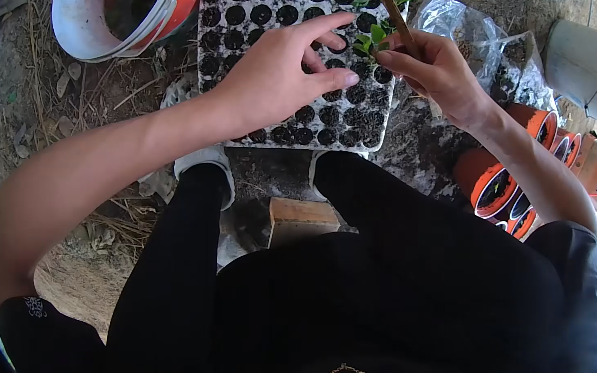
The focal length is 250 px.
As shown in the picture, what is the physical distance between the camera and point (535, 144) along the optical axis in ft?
0.613

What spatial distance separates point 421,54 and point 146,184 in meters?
0.564

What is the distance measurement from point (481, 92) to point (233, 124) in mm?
240

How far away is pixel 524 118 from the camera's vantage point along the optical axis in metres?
0.511

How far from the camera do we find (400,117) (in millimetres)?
503

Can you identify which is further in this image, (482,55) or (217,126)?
(482,55)

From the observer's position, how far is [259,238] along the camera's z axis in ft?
2.180

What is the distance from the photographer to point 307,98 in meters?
0.203

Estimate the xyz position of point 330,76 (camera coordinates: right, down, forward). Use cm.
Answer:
(2.7, -10.1, 21.5)

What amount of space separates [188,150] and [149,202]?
17.42 inches

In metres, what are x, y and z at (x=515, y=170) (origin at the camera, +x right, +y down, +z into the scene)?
(0.258, -0.016, 0.217)

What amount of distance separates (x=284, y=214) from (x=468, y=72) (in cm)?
44.7

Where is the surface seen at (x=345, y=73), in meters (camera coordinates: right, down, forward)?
(0.044, -0.111, 0.226)

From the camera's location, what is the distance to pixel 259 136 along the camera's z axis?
36.7cm

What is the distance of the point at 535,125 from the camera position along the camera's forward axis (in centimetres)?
40.1

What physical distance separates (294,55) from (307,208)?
44.1 cm

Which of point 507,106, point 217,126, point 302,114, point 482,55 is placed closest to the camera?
point 217,126

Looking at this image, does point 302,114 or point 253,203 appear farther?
point 253,203

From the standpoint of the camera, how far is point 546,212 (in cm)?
21.1

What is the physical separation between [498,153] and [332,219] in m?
0.406

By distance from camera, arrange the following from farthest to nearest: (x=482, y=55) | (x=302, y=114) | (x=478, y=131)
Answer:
(x=482, y=55) → (x=302, y=114) → (x=478, y=131)

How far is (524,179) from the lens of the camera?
0.707ft
